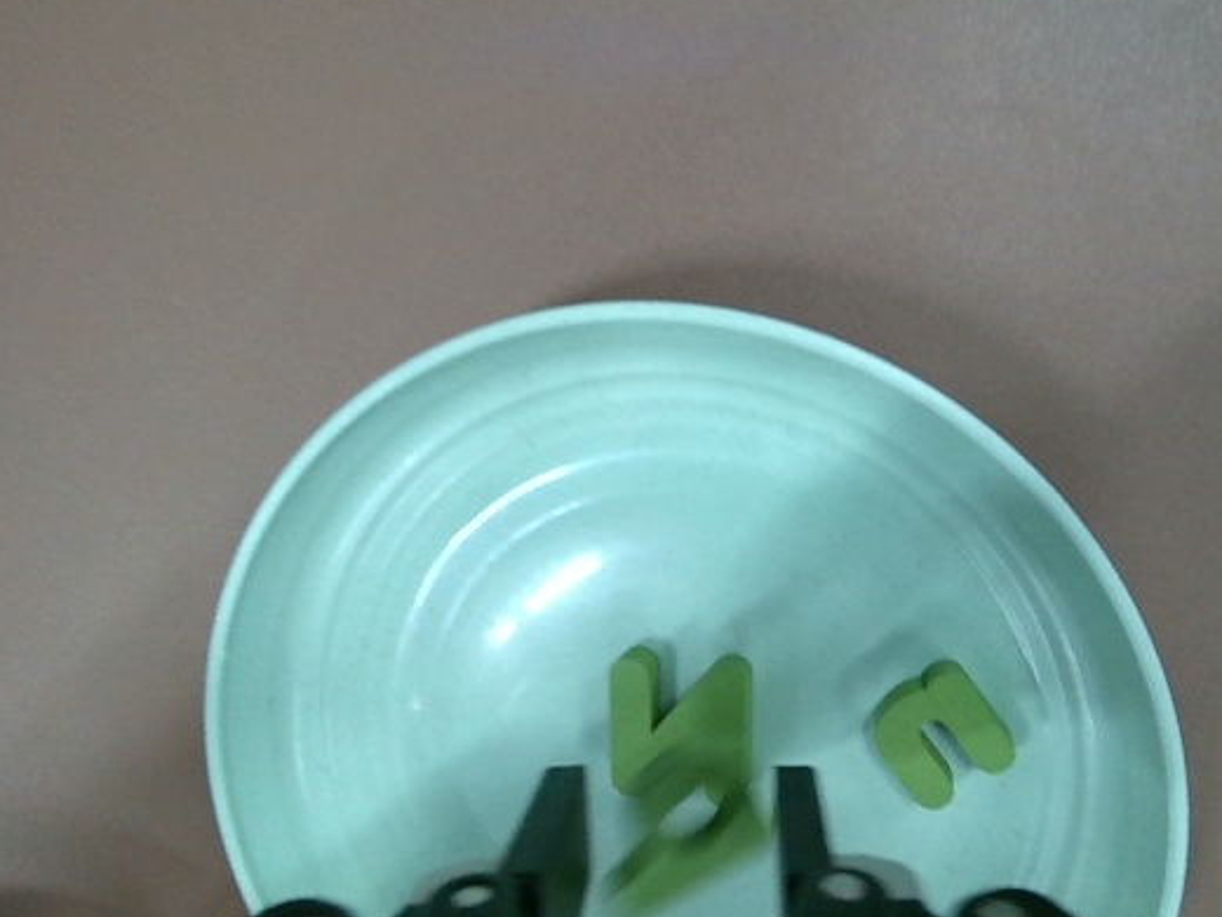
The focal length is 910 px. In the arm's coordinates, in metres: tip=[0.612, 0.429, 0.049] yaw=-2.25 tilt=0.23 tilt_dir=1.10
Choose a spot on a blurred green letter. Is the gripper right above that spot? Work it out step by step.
Blurred green letter: at (680, 854)
Going straight down, the gripper lands at: (713, 748)
Error right in the image ≈ -0.008 m
Error up in the image ≈ -0.025 m
Image right, in the arm's axes = (cos(yaw), sin(yaw)) = (cos(-2.25), sin(-2.25)) = (-0.628, -0.778)
Image up, in the arm's axes = (-sin(yaw), cos(yaw)) = (0.778, -0.628)
Move = error right × image right + error up × image up = -0.008 × (-0.628, -0.778) + (-0.025) × (0.778, -0.628) = (-0.014, 0.022) m
Goal = tip + move = (0.612, 0.429) + (-0.014, 0.022) = (0.598, 0.451) m
Distance to move = √((-0.014)² + 0.022²) = 0.026 m
Lined up (within 0.02 m)? 0.026 ≥ 0.02, so no
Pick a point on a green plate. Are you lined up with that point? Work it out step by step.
Green plate: at (454, 523)
Going straight down, the gripper lands at: (713, 748)
Error right in the image ≈ -0.059 m
Error up in the image ≈ 0.045 m
Image right, in the arm's axes = (cos(yaw), sin(yaw)) = (cos(-2.25), sin(-2.25)) = (-0.628, -0.778)
Image up, in the arm's axes = (-sin(yaw), cos(yaw)) = (0.778, -0.628)
Move = error right × image right + error up × image up = -0.059 × (-0.628, -0.778) + 0.045 × (0.778, -0.628) = (0.072, 0.018) m
Goal = tip + move = (0.612, 0.429) + (0.072, 0.018) = (0.684, 0.447) m
Distance to move = √(0.072² + 0.018²) = 0.074 m
Lined up (within 0.02 m)? 0.074 ≥ 0.02, so no
